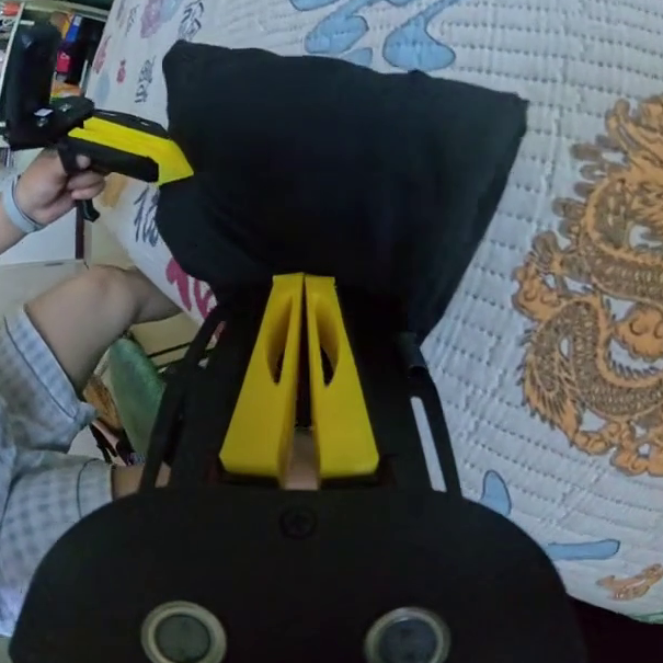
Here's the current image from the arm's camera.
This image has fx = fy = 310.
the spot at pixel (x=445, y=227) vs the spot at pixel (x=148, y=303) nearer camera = the spot at pixel (x=445, y=227)
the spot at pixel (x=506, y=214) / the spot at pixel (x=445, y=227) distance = 3.1 cm
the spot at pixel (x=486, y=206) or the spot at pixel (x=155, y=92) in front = the spot at pixel (x=486, y=206)
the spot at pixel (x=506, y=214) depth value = 12.6 cm
